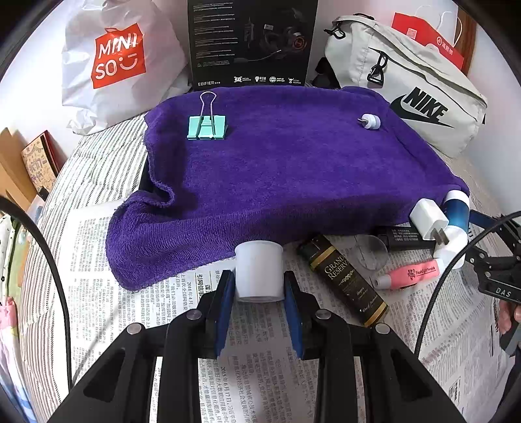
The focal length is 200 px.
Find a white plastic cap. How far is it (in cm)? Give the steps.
Location: (259, 272)
Edges: (235, 272), (283, 271)
Span in the image = √((283 - 235)² + (272 - 271)²) = 48 px
True span ≈ 2.7 cm
Depth = focal length × true span / span in the image = 200 × 2.7 / 48 = 11.2 cm
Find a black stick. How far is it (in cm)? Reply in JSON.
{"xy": [407, 234], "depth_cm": 13.6}
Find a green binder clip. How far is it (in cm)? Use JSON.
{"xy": [207, 127], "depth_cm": 19.2}
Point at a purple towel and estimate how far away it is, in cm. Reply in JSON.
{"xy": [293, 169], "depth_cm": 17.7}
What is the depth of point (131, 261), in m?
0.10
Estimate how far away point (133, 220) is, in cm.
10.1
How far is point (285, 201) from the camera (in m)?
0.16
